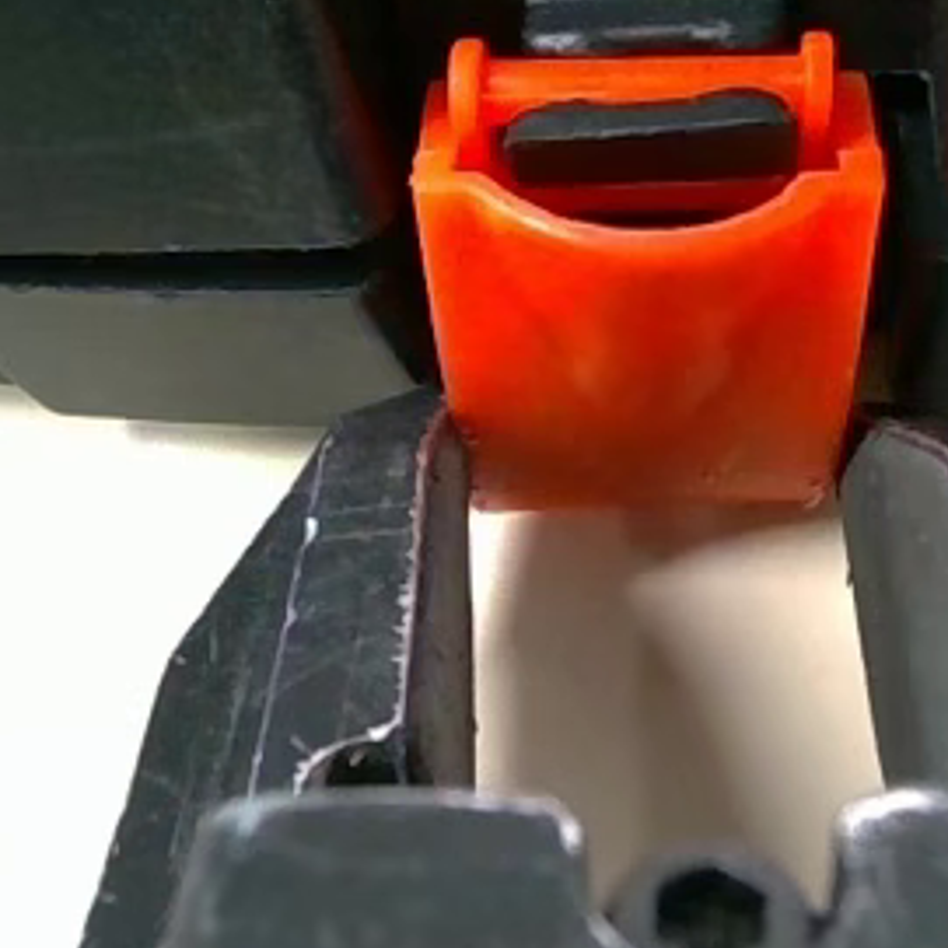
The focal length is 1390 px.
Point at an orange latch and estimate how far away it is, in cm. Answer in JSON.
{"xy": [648, 337], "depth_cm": 8.8}
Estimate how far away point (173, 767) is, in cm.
6.4
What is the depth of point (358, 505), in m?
0.08
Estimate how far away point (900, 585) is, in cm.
9.0
